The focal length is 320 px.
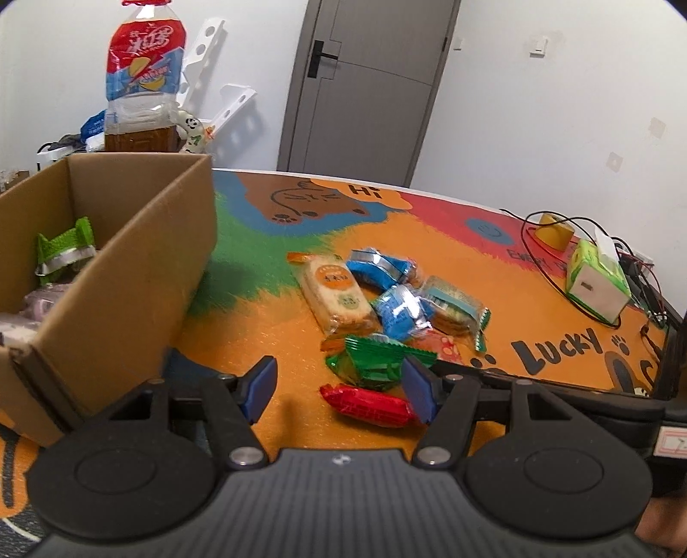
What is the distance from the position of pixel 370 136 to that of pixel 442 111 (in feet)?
1.53

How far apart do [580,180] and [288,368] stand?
1.07 metres

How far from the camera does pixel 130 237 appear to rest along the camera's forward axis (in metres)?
0.11

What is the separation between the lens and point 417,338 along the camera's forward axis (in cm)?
22.1

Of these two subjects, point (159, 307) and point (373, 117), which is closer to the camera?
point (159, 307)

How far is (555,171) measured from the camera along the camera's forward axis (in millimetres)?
881

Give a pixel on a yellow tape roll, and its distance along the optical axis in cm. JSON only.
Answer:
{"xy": [556, 227], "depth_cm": 50.4}

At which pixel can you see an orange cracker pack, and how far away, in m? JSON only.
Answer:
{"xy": [337, 296], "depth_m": 0.230}

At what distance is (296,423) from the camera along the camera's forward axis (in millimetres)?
169

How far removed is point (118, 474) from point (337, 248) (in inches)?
11.96

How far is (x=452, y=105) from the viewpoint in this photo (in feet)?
4.92

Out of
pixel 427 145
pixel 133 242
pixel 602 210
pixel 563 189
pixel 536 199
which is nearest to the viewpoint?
pixel 133 242

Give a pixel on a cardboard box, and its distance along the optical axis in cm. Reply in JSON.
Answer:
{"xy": [142, 274], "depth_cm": 12.3}

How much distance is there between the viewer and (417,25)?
1359mm

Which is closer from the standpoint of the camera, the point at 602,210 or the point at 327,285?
the point at 327,285

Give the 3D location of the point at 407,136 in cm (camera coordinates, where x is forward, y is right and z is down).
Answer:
(181.9, 41.9, -94.1)

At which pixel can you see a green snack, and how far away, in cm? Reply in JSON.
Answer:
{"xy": [378, 356], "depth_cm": 17.1}

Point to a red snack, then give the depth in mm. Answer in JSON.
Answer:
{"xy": [369, 404], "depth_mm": 162}

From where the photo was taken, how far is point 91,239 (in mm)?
204

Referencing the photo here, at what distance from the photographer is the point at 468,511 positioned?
0.04 metres

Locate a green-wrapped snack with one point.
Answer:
(65,253)

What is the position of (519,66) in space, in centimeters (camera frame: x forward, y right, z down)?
(95.6, 76.1, -93.7)

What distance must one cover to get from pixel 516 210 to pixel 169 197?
1.26 meters
